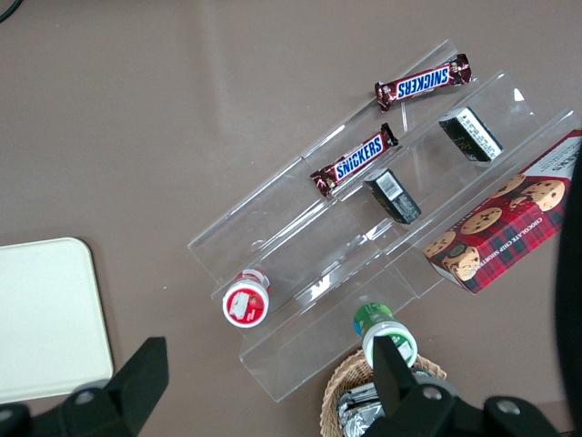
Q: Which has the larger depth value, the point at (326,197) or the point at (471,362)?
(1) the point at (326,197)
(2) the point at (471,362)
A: 2
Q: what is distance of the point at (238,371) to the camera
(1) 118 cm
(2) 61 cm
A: 2
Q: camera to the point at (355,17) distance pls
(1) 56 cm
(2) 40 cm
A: 1
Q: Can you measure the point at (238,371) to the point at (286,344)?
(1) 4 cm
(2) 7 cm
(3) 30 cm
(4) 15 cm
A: 4
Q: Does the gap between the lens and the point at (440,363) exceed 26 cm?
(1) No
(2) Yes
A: 2
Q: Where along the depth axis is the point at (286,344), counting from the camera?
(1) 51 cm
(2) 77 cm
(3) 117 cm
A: 1
